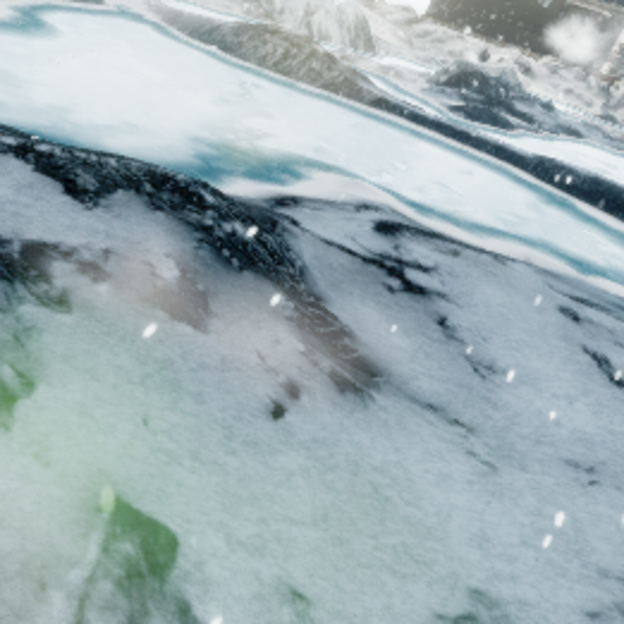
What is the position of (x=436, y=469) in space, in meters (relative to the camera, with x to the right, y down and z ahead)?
(0.75, 0.95, 5.24)

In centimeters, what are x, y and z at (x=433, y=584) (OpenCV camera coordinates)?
(58, 134, 427)

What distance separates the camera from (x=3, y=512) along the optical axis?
3321 mm

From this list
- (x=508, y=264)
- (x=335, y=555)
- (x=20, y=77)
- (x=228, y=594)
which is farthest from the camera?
(x=20, y=77)

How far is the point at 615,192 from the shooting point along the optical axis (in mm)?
15850

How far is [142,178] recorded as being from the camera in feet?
20.3

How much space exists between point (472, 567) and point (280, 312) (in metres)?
2.25

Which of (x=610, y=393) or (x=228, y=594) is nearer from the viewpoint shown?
(x=228, y=594)

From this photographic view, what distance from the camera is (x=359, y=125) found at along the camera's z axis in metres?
16.1

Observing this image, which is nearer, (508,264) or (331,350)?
(331,350)

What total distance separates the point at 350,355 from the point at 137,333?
1.92m

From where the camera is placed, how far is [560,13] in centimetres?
3581

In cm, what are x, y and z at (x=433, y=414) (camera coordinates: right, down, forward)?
(85, 70, 597)

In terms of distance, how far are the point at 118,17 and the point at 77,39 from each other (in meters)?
3.50

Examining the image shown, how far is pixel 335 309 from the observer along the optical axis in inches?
278

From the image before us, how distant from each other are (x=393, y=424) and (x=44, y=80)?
8.89 metres

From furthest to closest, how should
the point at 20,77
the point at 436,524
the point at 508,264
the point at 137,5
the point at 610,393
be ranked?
1. the point at 137,5
2. the point at 20,77
3. the point at 508,264
4. the point at 610,393
5. the point at 436,524

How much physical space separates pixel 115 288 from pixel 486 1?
36480mm

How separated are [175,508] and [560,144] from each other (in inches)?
816

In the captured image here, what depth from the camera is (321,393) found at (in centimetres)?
534

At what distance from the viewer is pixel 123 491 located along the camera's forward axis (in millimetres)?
3777

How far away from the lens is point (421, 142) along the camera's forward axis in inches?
640

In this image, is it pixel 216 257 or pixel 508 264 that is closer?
pixel 216 257
